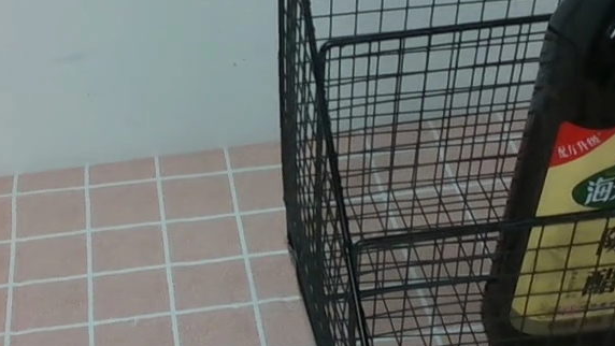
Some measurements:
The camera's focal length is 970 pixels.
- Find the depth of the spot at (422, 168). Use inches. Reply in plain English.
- From the viewpoint of this photo, the spot at (422, 168) is 25.5 in away.
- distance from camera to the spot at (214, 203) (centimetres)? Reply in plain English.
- The spot at (214, 203) has a depth from the camera of 62.5 cm.
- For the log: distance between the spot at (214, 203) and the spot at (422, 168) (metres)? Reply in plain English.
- In the real scene, the spot at (214, 203) and the spot at (422, 168) are separated by 0.139 m, point to point.
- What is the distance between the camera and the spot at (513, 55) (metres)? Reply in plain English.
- In this image, the depth of the spot at (513, 55) is roughly 0.650 m.
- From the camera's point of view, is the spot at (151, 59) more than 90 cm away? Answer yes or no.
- No.
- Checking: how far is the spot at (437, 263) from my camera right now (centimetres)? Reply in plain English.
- The range from the camera to the spot at (437, 263) is 56.6 cm.
